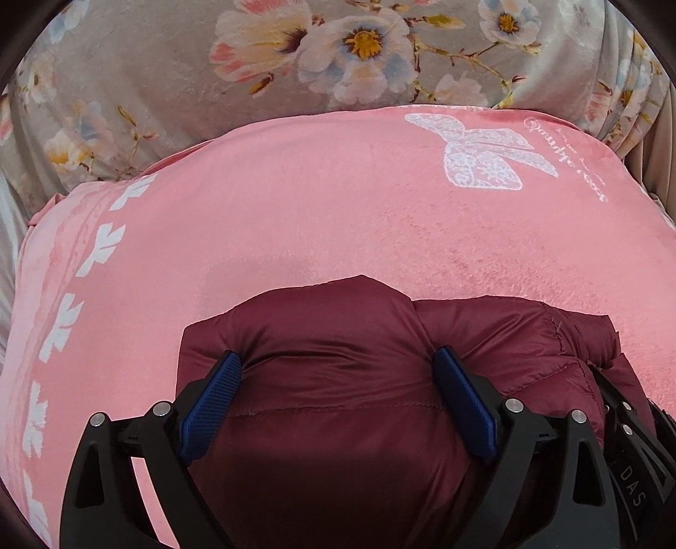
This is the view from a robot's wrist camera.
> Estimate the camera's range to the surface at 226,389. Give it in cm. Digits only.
9
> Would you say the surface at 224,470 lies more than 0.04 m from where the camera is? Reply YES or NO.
YES
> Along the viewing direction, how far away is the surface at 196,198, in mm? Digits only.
309
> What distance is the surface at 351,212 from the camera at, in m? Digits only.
0.24
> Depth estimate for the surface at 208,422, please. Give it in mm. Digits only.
75
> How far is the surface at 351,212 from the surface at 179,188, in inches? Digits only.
11
